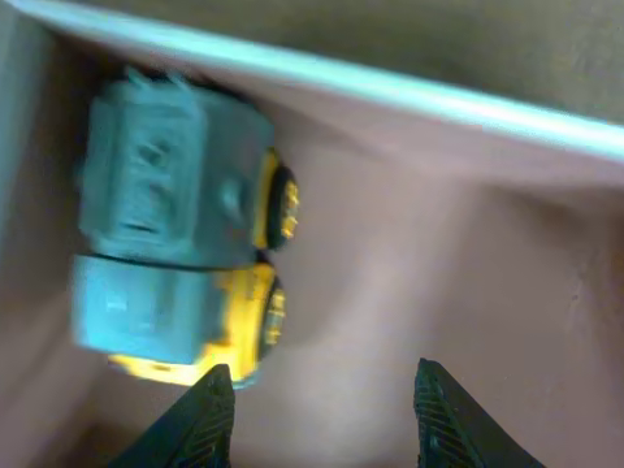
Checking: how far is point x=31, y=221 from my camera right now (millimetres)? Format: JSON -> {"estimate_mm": 119}
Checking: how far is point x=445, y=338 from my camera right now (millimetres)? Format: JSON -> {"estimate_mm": 179}
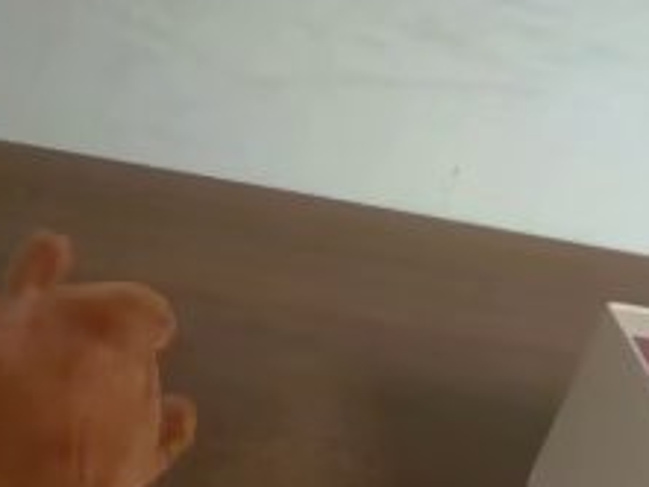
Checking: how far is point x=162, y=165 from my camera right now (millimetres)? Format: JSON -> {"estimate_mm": 623}
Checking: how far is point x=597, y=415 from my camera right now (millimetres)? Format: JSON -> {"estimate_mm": 367}
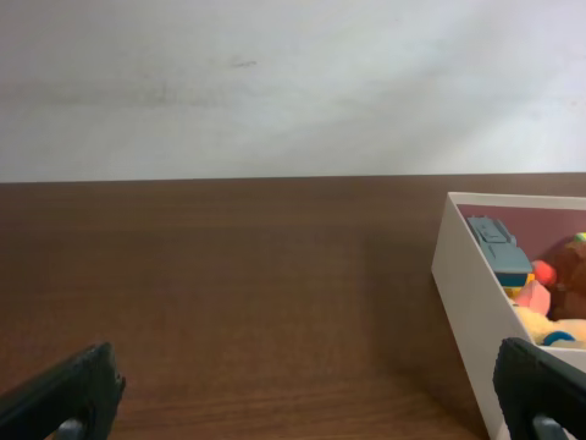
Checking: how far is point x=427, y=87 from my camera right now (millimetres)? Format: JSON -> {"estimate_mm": 574}
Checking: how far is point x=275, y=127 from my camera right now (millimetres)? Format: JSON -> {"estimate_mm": 594}
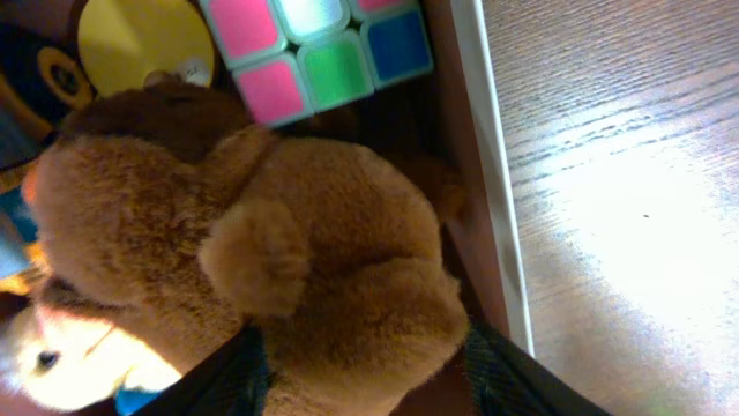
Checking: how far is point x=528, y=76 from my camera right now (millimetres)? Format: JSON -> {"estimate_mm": 171}
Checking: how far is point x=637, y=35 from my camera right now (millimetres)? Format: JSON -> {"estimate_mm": 168}
